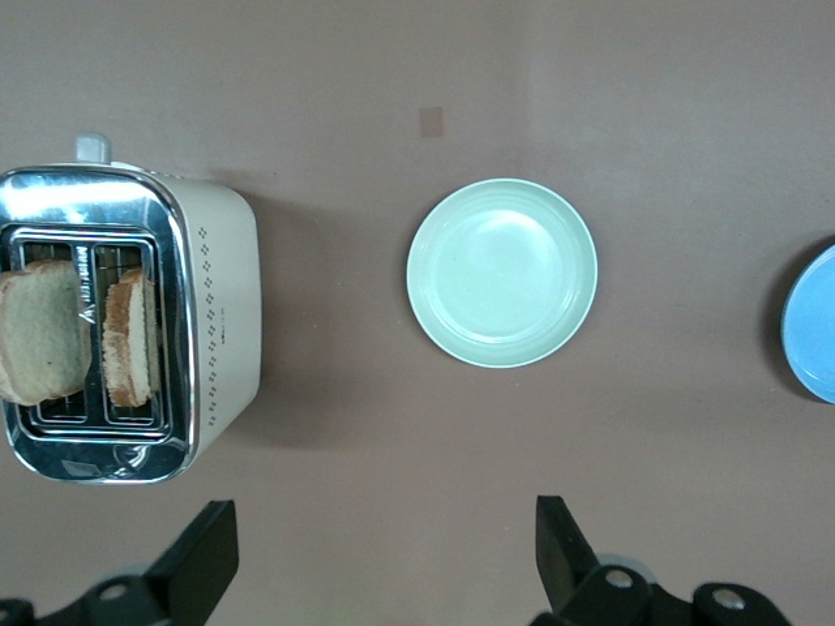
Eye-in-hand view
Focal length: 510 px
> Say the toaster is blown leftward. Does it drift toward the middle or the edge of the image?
The edge
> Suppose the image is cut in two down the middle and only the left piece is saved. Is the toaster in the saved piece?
Yes
